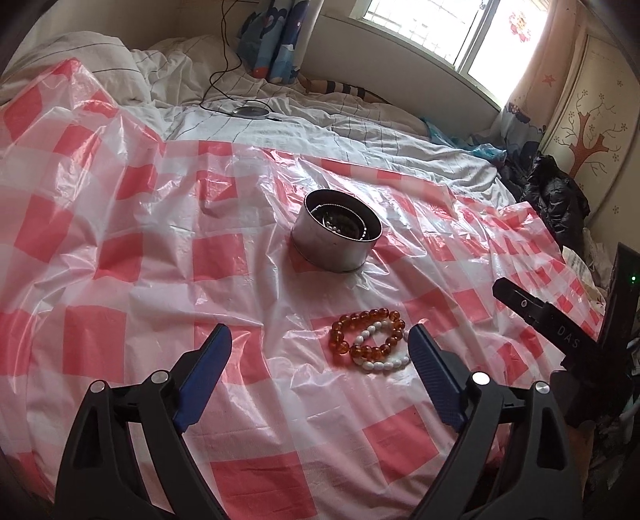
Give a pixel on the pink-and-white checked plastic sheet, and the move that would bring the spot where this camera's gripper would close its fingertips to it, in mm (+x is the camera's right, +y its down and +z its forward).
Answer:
(160, 256), offset (-155, -39, 78)

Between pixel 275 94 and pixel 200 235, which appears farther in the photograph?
pixel 275 94

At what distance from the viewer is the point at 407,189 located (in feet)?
1.563

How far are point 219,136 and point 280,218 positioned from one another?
0.873 feet

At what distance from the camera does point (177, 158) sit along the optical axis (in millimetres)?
298

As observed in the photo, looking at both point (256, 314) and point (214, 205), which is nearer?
point (256, 314)

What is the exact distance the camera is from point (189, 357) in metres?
0.083

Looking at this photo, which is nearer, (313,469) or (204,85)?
(313,469)

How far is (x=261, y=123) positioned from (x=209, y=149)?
23.9 cm

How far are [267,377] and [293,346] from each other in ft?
0.131

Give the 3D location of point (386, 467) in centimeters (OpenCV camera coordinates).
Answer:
(5.0, 15.2, 12.8)

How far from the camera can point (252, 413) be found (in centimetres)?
13.4

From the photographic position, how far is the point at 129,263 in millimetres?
192

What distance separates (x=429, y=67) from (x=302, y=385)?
1370mm

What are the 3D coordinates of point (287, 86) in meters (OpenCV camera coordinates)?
(-0.116, -0.672, 0.775)

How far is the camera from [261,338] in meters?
0.189

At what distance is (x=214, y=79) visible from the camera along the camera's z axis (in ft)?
1.914

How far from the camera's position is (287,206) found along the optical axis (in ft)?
1.038
